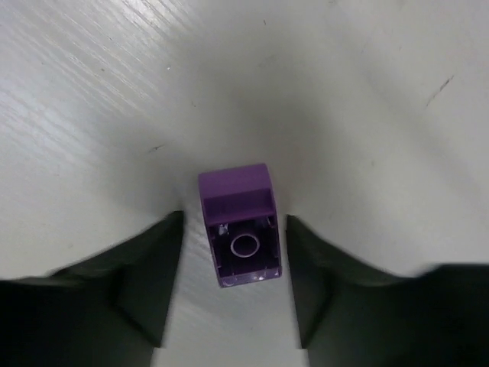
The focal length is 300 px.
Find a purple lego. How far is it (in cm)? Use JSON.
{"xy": [237, 195], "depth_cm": 13.0}
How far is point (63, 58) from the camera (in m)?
0.116
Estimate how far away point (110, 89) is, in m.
0.122
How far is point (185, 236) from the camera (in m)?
0.155
